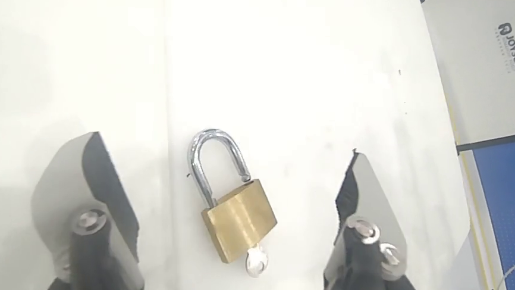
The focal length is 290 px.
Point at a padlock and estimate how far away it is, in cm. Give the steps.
Location: (239, 218)
Edges: (201, 131), (262, 270)
Size in pixels = sqrt((262 - 201)^2 + (270 - 131)^2) = 152 px
Physical size: about 9.6 cm
Distance from the camera = focal length * physical size / size in pixels = 290 * 9.6 / 152 = 18.3 cm
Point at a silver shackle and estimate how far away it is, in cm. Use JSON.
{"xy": [213, 133], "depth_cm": 18.1}
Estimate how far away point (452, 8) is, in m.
2.331
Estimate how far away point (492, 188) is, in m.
2.382
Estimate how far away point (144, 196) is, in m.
0.151
